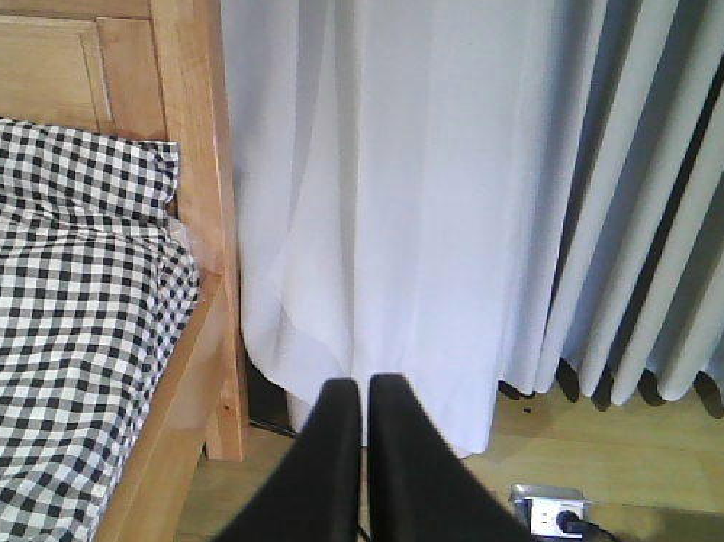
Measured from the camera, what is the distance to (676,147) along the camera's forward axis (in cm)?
105.1

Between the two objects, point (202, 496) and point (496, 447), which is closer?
point (202, 496)

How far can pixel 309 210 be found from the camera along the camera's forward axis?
1.022 metres

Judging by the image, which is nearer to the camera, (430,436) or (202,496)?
(430,436)

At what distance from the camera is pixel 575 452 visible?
131.1cm

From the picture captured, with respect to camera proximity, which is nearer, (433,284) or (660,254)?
(433,284)

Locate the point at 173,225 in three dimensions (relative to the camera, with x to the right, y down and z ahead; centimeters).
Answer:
(-24.4, -5.9, 92.9)

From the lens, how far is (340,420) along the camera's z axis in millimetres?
100

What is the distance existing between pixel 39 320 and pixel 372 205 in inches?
17.12

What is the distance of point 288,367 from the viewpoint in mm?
1088

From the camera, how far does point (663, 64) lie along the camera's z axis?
103.6 cm

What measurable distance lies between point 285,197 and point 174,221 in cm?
16.4

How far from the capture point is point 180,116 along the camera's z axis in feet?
2.843

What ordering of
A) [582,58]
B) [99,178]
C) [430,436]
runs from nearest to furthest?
[430,436], [99,178], [582,58]

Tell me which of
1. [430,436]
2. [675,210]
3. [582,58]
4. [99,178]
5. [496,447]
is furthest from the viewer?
[496,447]

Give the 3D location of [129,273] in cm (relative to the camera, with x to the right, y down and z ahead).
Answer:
(-24.7, 0.2, 76.7)

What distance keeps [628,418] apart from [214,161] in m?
0.942

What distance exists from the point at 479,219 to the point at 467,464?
495 mm

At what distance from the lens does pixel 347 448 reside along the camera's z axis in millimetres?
93

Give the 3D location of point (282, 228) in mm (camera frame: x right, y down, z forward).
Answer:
(-116, -62, 1040)

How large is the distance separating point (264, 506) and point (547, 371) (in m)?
1.316

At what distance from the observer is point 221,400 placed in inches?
45.23

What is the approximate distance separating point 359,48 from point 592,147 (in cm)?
43.2
